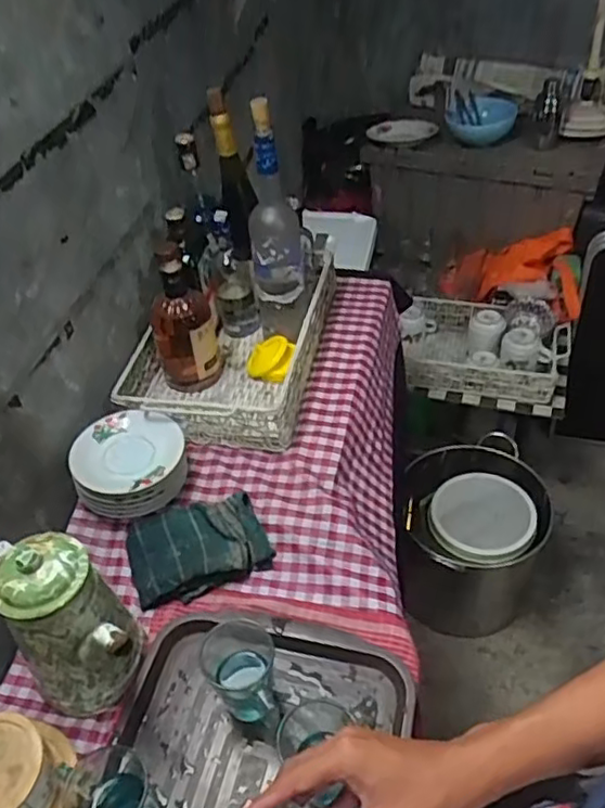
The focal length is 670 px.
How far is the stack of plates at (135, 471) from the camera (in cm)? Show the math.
Opposite edges: (67, 464), (187, 464)
Physical span ~ 16.2 cm
Span in the image = 187 - 67 = 120 px
Distance from the camera = focal length * physical span / span in the image = 670 * 16.2 / 120 = 90.5 cm
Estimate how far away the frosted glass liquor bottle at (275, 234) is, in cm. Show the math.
Opposite edges: (263, 96), (286, 338)
Physical span ~ 35.0 cm
Span in the image = sqrt((286 - 263)**2 + (338 - 96)**2) = 243 px
Distance from the camera = focal length * physical span / span in the image = 670 * 35.0 / 243 = 96.5 cm
